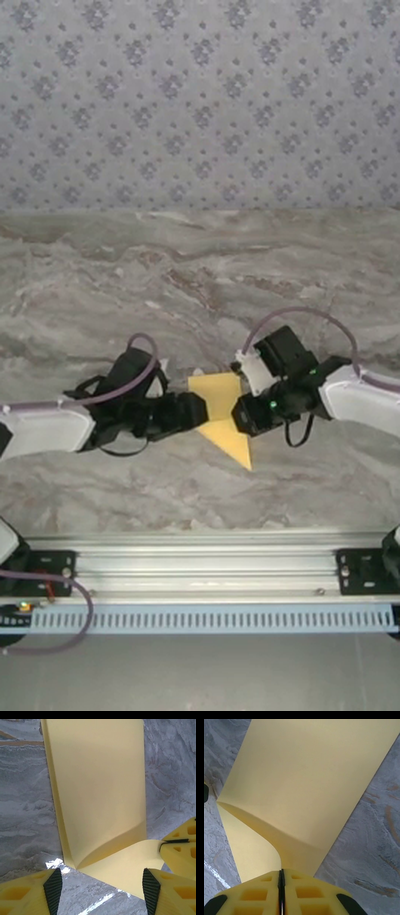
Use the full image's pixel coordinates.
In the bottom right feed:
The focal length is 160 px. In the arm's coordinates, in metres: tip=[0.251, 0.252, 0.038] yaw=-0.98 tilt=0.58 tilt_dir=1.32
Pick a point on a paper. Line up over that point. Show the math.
Paper: pixel (312, 776)
Going straight down, the gripper lands at: (295, 864)
Gap right in the image ~ 0.014 m
Gap up in the image ~ 0.062 m
Image right, in the arm's axes = (cos(yaw), sin(yaw)) = (cos(-0.98), sin(-0.98)) = (0.557, -0.830)
Image up, in the arm's axes = (-sin(yaw), cos(yaw)) = (0.830, 0.557)
Move = gap right * image right + gap up * image up = 0.014 * (0.557, -0.830) + 0.062 * (0.830, 0.557) = (0.059, 0.023) m
Goal = tip + move = (0.251, 0.252) + (0.059, 0.023) = (0.310, 0.275) m
Distance to move = sqrt(0.059**2 + 0.023**2) = 0.063 m
Lined up already (within 0.02 m)? 0.063 >= 0.02, so no
